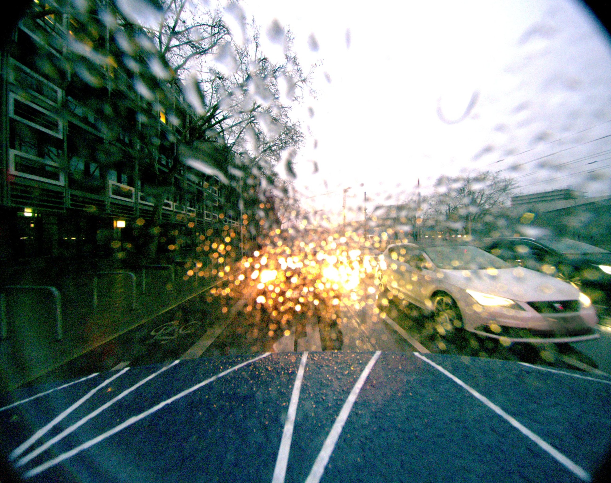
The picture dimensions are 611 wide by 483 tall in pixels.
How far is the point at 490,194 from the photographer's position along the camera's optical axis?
2356 inches

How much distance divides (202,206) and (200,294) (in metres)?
28.0

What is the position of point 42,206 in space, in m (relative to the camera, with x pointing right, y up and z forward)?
(-12.93, 1.85, 10.50)

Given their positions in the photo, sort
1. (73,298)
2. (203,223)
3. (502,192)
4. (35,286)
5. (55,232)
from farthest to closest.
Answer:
(502,192), (203,223), (55,232), (35,286), (73,298)

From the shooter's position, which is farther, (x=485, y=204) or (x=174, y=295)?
(x=485, y=204)

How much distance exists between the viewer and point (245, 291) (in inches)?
286

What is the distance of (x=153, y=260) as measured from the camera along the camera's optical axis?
12089 millimetres

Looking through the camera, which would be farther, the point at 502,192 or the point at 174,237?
the point at 502,192

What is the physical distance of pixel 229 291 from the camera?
739 centimetres

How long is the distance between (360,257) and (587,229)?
43588 millimetres

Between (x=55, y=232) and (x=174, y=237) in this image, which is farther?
(x=174, y=237)

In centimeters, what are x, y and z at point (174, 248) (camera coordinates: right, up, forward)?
(-1461, -56, 2378)

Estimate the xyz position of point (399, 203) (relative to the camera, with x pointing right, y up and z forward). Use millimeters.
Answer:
(10311, 4462, 23850)

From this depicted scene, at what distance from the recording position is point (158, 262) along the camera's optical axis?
11.7 metres

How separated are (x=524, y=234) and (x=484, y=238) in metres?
9.23

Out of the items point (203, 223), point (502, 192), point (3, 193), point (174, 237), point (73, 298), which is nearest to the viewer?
point (73, 298)

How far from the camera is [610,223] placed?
2879 centimetres

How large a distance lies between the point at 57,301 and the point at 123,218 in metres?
13.5

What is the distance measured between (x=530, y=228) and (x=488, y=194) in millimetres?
23730

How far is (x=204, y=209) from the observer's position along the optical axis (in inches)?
1141

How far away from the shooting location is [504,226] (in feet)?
147

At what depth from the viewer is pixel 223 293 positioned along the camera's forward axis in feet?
23.3

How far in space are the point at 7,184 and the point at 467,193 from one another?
2400cm
